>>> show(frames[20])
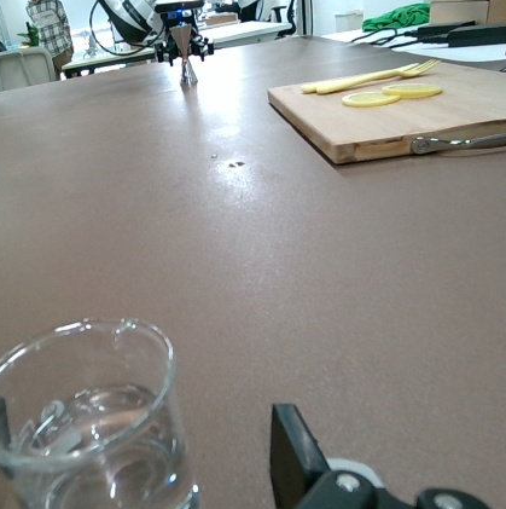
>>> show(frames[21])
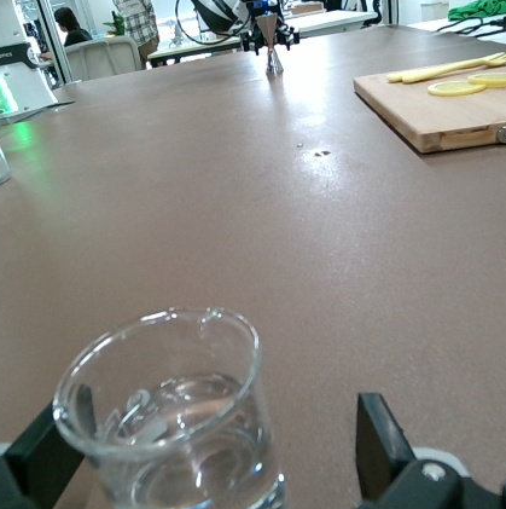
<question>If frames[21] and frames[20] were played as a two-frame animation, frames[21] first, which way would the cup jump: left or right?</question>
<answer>left</answer>
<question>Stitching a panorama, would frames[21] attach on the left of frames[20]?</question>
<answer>yes</answer>
